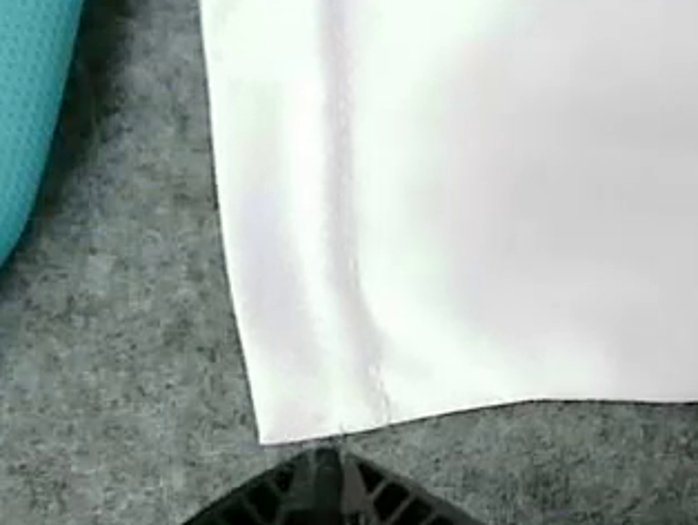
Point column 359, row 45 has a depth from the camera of 158 millimetres.
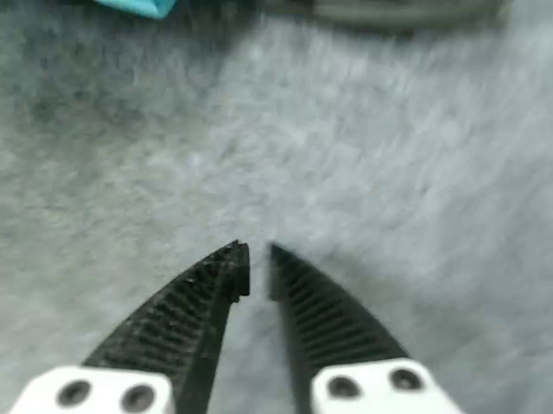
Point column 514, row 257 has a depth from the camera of 149 millimetres.
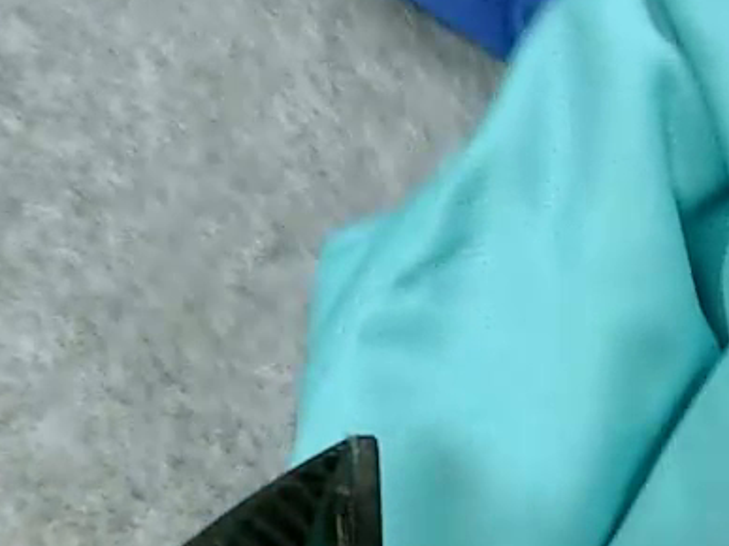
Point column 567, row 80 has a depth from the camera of 135 millimetres.
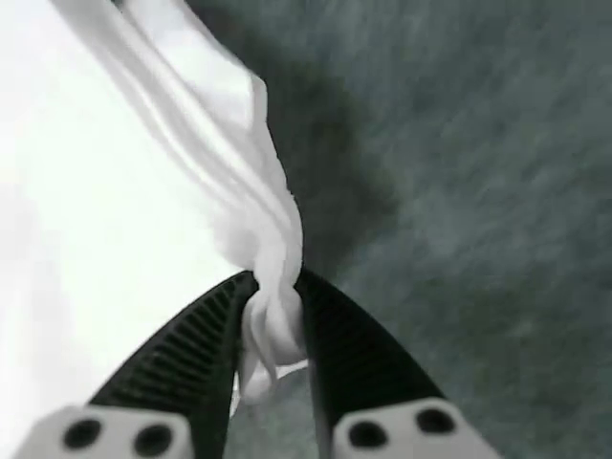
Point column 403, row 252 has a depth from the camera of 158 millimetres.
